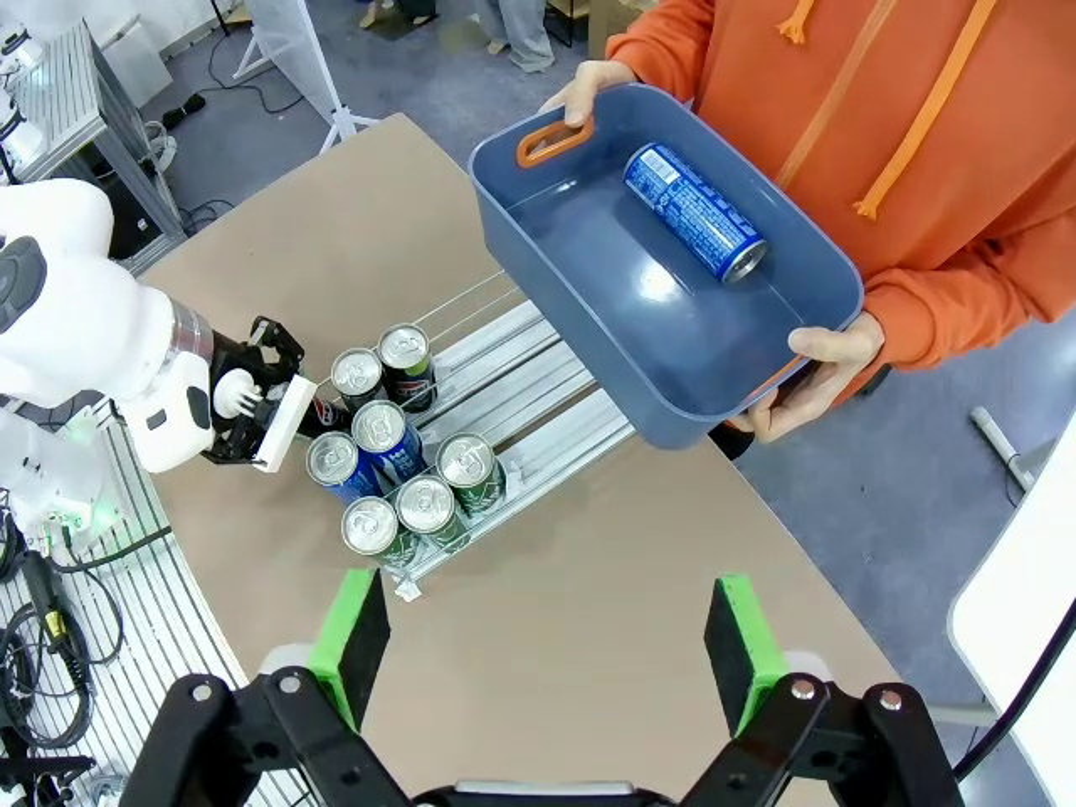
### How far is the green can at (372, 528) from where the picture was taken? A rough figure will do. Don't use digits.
five hundred eleven millimetres

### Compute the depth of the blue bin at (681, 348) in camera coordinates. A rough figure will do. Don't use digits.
four hundred ninety-one millimetres

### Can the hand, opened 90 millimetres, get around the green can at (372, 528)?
yes

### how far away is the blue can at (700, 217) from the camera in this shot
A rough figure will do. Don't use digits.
four hundred sixty-seven millimetres

